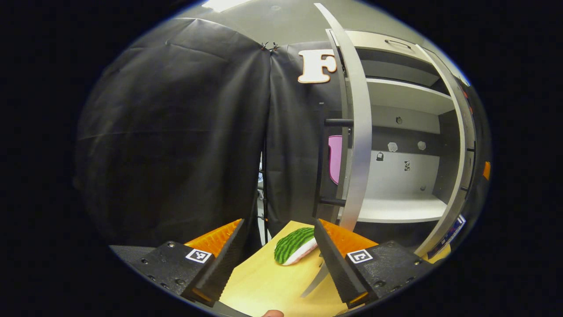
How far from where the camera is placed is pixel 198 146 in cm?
43.0

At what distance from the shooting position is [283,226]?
865 millimetres

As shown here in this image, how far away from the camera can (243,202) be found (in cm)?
67.1

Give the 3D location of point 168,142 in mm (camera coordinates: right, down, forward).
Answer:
(-352, -64, 332)

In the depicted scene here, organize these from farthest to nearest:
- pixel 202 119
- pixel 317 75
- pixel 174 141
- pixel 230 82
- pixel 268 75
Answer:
1. pixel 268 75
2. pixel 317 75
3. pixel 230 82
4. pixel 202 119
5. pixel 174 141

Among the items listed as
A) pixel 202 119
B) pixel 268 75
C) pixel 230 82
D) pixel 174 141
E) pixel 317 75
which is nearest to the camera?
pixel 174 141

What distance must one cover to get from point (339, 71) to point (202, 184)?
616 mm

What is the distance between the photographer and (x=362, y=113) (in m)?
0.099

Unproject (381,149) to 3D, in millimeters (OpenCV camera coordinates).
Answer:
(439, -55, 506)

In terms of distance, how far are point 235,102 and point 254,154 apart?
1.004 ft

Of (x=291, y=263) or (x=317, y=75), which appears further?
(x=317, y=75)

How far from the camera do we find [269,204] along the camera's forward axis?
863mm

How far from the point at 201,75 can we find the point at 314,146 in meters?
0.658

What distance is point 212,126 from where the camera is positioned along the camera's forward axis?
470mm

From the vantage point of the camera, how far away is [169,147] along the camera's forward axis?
1.100 feet

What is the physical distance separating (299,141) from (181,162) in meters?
0.585

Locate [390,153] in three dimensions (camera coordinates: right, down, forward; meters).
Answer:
(0.481, -0.035, 0.485)

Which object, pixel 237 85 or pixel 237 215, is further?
pixel 237 215

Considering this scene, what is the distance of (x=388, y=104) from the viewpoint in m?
0.423

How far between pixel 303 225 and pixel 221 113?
32.67 inches

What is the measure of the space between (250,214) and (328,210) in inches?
17.12

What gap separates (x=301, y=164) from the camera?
0.774m

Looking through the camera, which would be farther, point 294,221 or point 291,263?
point 294,221
